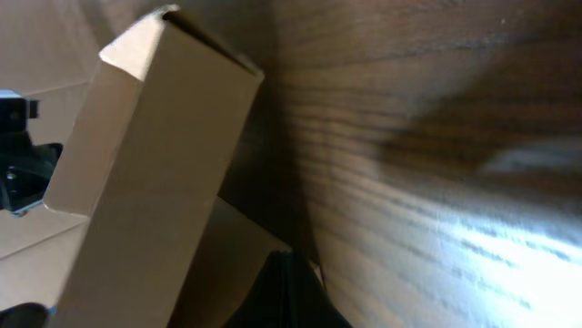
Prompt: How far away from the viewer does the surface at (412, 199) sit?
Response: About 9.3 centimeters.

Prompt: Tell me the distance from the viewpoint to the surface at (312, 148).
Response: About 12.4 centimeters.

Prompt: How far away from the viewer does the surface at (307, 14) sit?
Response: About 9.6 centimeters.

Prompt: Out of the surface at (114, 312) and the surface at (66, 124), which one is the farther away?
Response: The surface at (66, 124).

